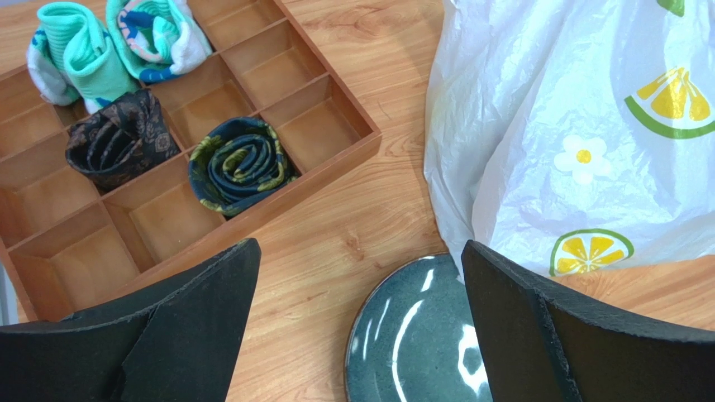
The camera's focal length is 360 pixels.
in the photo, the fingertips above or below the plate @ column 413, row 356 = above
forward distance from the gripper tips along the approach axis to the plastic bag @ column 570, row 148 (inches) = 5.3
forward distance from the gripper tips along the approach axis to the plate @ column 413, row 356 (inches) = 1.1
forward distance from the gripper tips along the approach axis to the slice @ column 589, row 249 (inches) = 3.2
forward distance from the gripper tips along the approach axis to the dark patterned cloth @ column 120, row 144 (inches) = 6.8
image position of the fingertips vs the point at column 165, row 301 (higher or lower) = higher
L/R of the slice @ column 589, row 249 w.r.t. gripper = right
